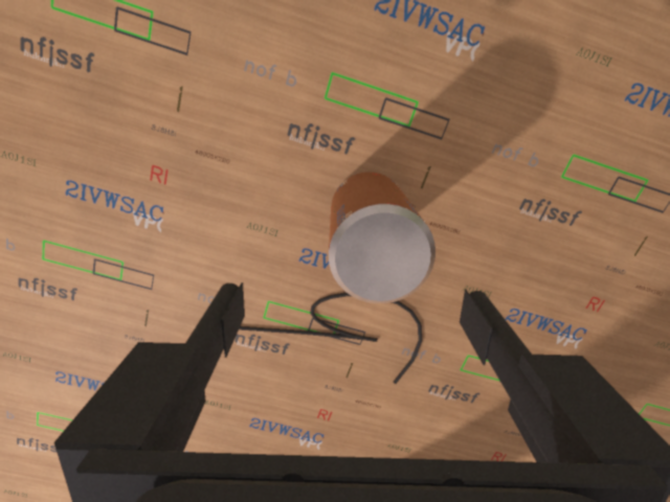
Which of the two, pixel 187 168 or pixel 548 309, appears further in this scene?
pixel 548 309

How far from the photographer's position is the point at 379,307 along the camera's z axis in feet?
1.256

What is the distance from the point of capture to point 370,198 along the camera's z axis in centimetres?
24.1

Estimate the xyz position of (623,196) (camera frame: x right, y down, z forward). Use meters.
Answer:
(0.258, -0.049, 0.341)

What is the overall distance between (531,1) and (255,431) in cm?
48.9

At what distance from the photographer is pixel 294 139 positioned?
0.324 meters

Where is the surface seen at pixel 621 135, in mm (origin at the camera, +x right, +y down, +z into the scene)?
(242, -98, 322)

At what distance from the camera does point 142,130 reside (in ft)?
1.057

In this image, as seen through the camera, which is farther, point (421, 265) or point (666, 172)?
point (666, 172)

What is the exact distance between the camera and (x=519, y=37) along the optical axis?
0.296 metres

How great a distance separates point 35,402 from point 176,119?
1.189ft

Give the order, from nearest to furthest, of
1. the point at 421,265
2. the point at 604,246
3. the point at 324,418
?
the point at 421,265 → the point at 604,246 → the point at 324,418

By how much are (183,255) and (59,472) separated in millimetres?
345

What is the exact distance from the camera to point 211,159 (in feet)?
1.085

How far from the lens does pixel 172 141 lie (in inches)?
12.81

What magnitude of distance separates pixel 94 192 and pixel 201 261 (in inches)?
4.33

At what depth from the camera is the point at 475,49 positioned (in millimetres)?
299
